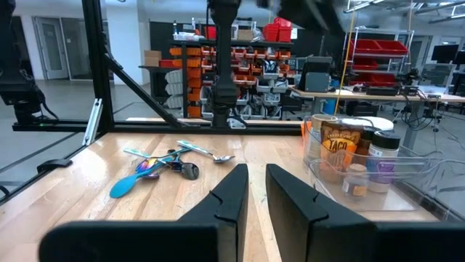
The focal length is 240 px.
- How much length does the jar at (385, 144) have, in millimeters? Tell me briefly.
- Roughly 117 millimetres at its longest.
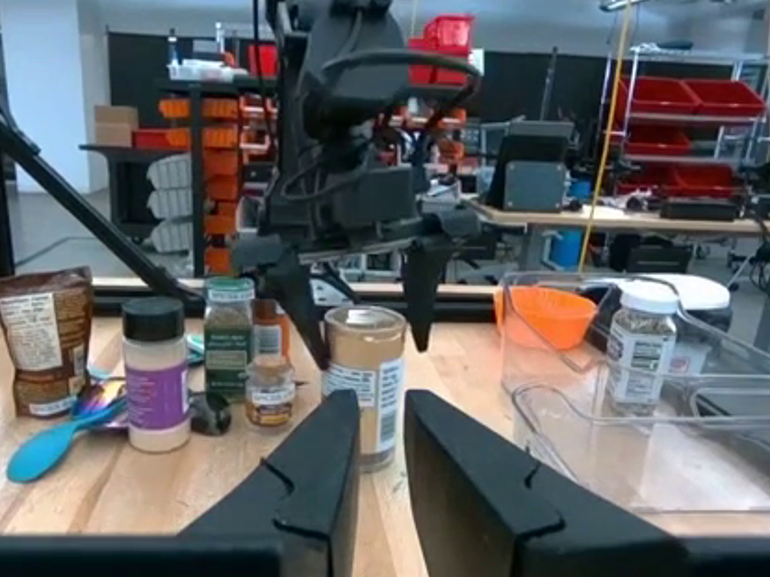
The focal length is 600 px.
- How much length does the small spice jar at (271, 371) have, in millimeters? Tell me briefly.
- Roughly 56 millimetres at its longest.
